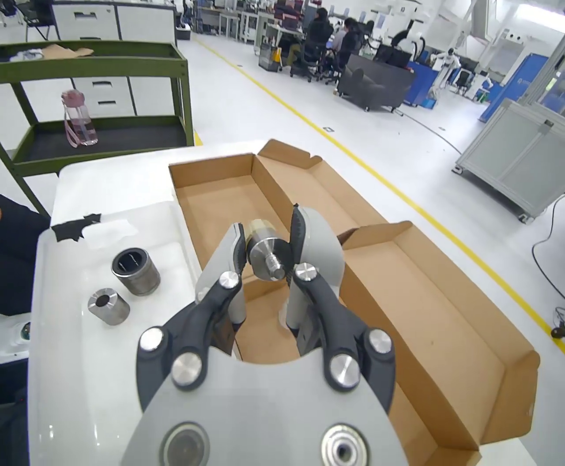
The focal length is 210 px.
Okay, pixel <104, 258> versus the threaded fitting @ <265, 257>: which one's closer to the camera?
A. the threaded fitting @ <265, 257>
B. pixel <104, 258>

A.

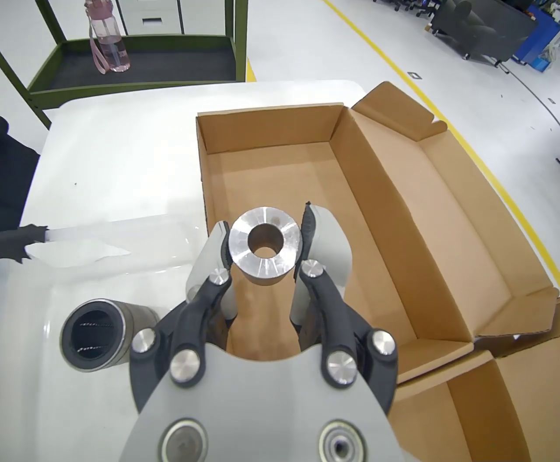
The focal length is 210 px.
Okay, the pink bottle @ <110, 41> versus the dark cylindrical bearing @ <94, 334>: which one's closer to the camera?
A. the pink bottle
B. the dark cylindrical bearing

B.

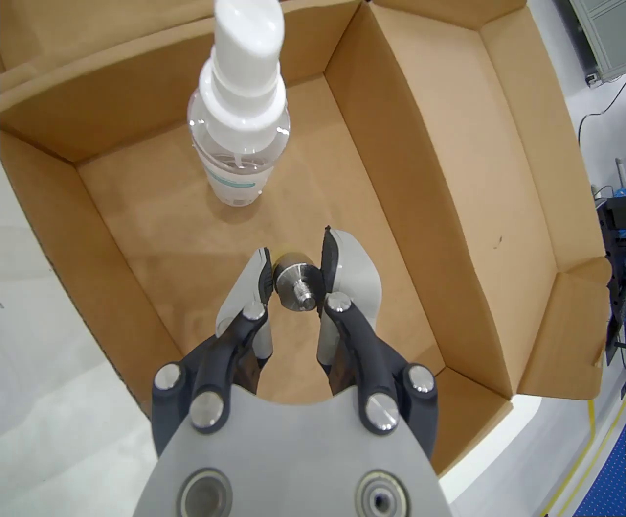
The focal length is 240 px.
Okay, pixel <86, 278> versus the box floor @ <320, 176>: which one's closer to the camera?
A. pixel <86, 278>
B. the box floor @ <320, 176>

A.

